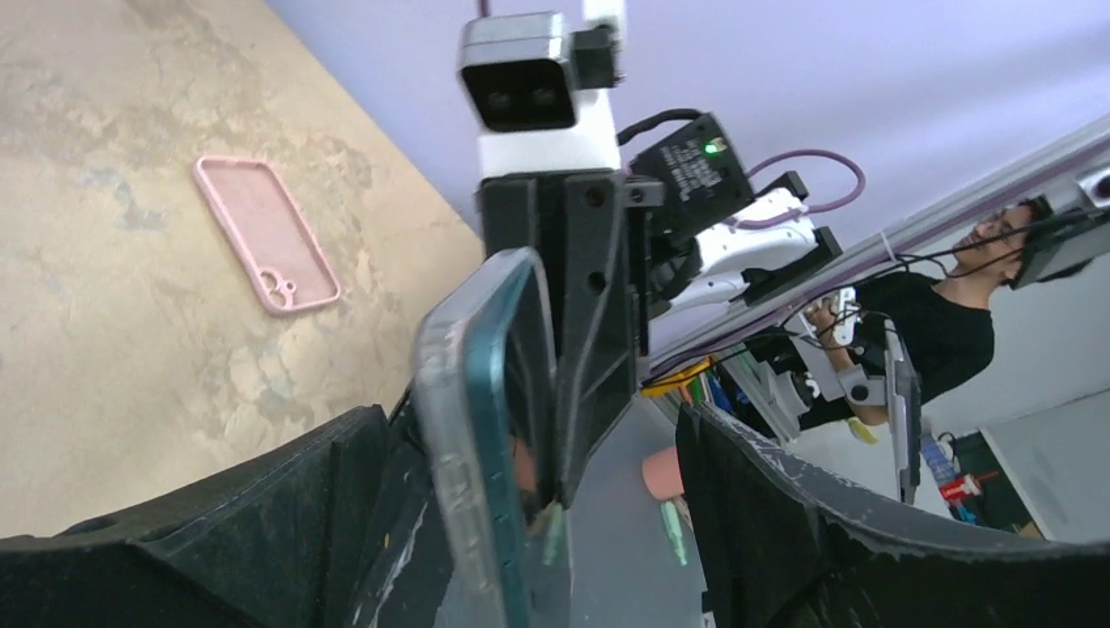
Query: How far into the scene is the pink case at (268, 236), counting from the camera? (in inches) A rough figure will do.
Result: It's 20 in away.
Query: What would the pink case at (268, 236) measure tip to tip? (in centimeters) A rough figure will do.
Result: 16 cm or so.
